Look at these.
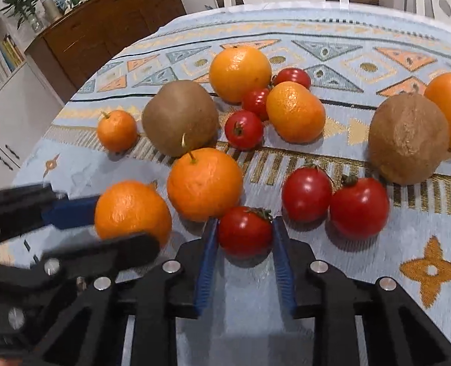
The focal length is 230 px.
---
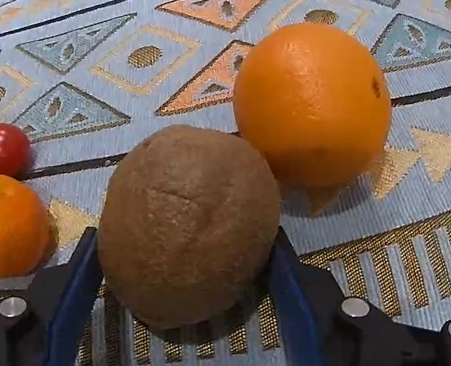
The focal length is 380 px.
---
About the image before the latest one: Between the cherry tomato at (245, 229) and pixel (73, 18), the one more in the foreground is the cherry tomato at (245, 229).
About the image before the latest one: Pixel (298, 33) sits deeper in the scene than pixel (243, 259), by 0.113 m.
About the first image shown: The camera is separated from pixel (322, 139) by 0.154 m.
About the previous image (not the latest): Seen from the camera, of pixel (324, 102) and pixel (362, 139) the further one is pixel (324, 102).
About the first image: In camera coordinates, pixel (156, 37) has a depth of 0.391 m.
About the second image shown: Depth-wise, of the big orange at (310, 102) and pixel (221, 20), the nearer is the big orange at (310, 102).
